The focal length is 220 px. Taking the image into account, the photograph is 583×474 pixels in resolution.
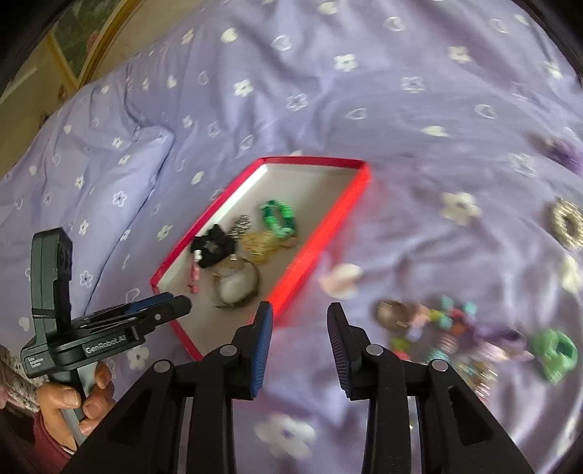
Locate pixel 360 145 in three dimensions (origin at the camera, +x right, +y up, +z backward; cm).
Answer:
(9.6, 15.6, -29.9)

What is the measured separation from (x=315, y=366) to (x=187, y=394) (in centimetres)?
11.3

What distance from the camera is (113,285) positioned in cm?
37.4

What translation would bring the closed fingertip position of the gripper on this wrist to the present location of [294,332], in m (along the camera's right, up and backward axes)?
(-0.003, -0.033, -0.053)

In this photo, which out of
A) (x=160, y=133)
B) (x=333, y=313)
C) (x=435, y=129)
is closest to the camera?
(x=333, y=313)

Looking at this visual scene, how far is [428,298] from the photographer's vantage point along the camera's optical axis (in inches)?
6.01

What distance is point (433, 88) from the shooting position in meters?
0.276

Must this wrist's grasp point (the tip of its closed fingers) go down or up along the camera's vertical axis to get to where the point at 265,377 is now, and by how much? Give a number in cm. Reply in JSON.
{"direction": "down", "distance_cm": 7.0}

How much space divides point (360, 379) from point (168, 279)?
32.6 centimetres

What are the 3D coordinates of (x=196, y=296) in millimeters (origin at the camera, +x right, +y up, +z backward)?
(-127, -59, -263)

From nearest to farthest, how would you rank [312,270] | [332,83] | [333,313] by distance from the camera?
[333,313] < [312,270] < [332,83]

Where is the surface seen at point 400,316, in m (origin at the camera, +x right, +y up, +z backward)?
(0.081, -0.051, -0.155)

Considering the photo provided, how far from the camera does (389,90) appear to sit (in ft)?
1.041

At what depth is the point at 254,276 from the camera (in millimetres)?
244

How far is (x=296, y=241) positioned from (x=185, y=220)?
0.850 feet

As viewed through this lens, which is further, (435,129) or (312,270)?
(435,129)

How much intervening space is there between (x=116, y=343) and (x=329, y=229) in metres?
0.212

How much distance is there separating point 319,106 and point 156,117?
575 mm

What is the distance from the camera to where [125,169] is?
1.613ft

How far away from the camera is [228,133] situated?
0.478 meters

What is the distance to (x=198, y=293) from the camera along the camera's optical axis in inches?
10.43

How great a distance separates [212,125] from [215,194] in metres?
0.252

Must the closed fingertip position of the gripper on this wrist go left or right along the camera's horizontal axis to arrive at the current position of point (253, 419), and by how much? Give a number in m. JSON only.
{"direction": "left", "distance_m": 0.032}

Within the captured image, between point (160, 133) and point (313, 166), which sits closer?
point (313, 166)

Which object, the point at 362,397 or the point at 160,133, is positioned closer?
the point at 362,397

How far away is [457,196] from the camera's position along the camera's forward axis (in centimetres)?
18.4

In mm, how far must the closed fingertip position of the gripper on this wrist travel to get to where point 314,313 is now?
62
